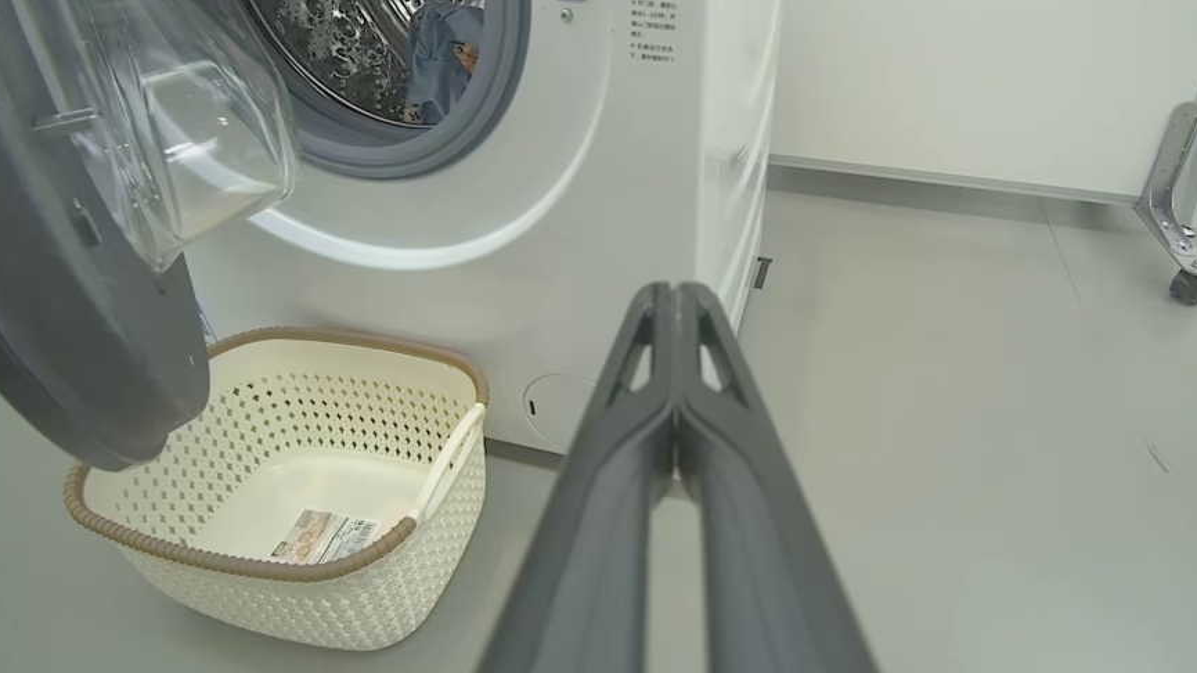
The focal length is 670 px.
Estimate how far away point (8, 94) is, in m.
0.213
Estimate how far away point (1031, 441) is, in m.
0.730
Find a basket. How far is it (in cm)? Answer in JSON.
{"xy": [332, 434], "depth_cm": 68.4}
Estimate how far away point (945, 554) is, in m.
0.616
